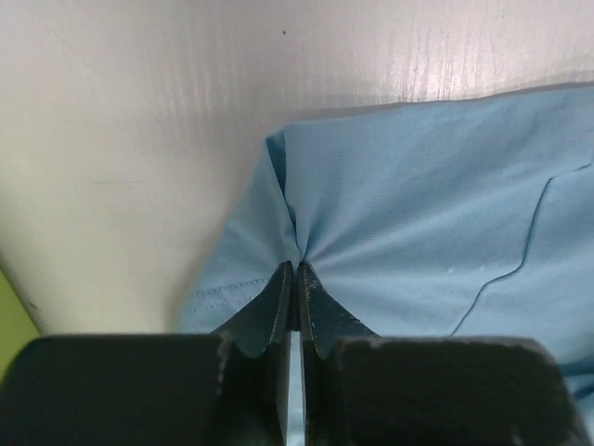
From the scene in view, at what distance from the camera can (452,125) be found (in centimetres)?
13.3

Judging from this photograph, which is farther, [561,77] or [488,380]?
[561,77]

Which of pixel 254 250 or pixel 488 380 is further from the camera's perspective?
pixel 254 250

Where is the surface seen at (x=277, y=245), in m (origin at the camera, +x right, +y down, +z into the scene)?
(-0.008, 0.007, 0.151)

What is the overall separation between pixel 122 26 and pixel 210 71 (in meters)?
0.03

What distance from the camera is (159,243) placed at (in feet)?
0.52

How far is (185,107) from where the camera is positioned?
13.2cm

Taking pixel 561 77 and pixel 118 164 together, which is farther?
pixel 118 164

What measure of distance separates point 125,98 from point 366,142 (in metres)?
0.09

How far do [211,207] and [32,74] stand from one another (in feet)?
0.26

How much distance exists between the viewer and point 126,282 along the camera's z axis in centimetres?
17.0

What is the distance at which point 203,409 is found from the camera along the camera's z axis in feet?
0.09

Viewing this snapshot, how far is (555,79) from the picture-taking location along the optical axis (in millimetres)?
117

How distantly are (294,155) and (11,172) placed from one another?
0.391 ft

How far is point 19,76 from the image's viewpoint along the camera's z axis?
0.13m

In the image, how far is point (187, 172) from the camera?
14.3 centimetres

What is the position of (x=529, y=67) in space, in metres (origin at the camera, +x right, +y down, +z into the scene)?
(0.077, -0.053, 0.115)

